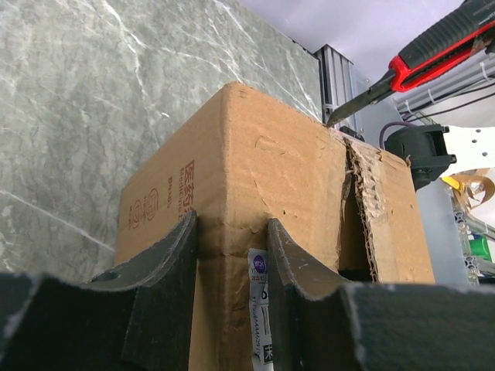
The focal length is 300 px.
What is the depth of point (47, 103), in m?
0.269
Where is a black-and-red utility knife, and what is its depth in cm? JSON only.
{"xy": [465, 31], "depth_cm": 15.4}
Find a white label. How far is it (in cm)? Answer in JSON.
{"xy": [261, 357], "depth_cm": 12.0}
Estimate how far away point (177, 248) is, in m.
0.100
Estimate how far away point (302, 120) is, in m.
0.173
